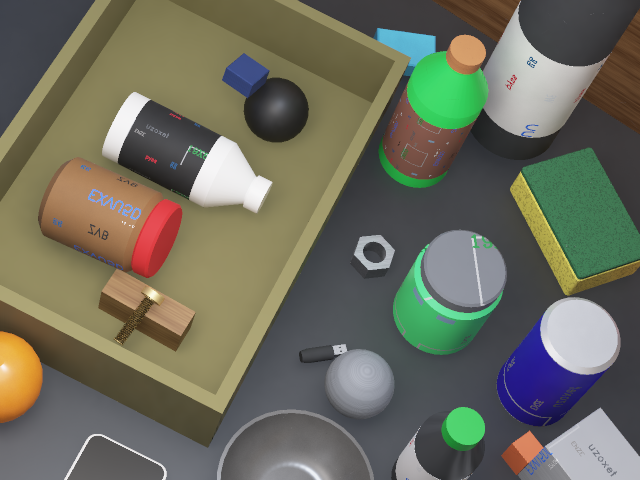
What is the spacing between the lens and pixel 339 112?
1426 millimetres

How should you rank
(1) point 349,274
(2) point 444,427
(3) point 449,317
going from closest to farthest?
1. (2) point 444,427
2. (3) point 449,317
3. (1) point 349,274

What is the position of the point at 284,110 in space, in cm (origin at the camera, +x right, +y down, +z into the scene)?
(-3.0, -11.1, 135.2)

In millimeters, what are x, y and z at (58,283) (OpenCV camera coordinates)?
(-214, 36, 1291)

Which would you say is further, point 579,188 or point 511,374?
point 579,188

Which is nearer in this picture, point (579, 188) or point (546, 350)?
point (546, 350)

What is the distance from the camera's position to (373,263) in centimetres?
134.5

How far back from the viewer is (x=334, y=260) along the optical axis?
1358 millimetres

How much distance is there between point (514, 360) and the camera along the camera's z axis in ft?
4.229

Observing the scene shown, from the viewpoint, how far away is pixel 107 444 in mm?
1231

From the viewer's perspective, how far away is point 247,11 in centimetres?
140.8

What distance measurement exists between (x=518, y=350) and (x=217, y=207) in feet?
0.934

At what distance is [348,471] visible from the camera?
1.253 metres

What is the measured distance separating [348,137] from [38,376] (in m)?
0.376

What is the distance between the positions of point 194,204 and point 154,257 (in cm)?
11.0

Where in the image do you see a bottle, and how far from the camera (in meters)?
[435, 114], 1.308 meters

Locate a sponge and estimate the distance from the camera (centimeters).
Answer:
(578, 220), 138.3 centimeters

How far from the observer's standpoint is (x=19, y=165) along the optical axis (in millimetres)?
1317

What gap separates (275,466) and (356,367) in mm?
102
